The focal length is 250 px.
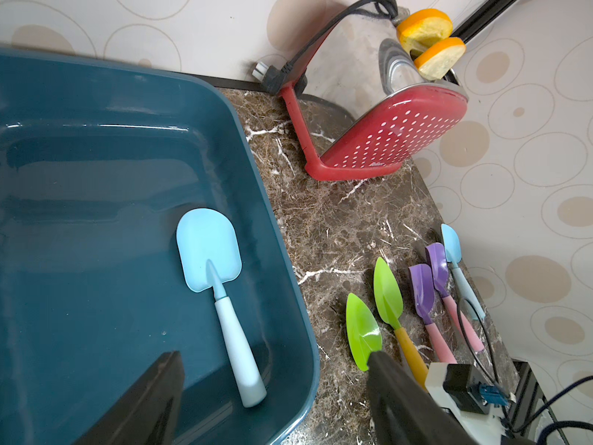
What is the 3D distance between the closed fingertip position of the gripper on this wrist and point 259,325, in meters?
0.21

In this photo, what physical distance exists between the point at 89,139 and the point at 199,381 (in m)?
0.27

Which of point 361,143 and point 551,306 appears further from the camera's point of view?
point 551,306

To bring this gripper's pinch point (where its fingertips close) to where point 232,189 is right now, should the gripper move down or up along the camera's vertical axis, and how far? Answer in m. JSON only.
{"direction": "up", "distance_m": 0.090}

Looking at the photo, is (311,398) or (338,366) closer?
(311,398)

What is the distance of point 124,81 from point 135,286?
19.8 cm

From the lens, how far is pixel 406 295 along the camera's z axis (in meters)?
0.49

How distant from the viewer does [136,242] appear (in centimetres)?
24.8

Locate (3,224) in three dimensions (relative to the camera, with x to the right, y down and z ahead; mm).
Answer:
(-254, 2, 192)

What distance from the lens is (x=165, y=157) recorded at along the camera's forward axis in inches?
11.60

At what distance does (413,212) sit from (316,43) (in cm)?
40.0

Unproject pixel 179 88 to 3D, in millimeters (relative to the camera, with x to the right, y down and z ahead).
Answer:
(-135, -145, 275)

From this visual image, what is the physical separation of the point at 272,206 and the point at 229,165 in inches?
3.72

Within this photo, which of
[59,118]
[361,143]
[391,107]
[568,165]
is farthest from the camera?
[568,165]

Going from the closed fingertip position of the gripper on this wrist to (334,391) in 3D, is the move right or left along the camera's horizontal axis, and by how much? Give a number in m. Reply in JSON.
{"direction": "right", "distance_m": 0.057}

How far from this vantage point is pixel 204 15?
0.34 meters

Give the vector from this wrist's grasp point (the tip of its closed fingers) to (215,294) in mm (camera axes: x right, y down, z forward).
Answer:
(-82, 25, 174)

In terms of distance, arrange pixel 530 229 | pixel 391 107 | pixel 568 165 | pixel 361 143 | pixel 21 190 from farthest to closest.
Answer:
pixel 530 229
pixel 568 165
pixel 361 143
pixel 391 107
pixel 21 190

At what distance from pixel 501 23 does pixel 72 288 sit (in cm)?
88.1

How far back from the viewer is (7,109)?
0.680 feet

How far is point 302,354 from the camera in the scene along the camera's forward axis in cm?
25.3

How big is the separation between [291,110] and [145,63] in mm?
232

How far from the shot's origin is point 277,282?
273mm

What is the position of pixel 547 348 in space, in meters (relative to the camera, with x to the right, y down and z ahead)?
(0.585, 0.277, 0.640)

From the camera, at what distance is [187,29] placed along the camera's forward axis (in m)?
0.34

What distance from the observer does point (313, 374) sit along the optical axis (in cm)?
24.2

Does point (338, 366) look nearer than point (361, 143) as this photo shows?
Yes
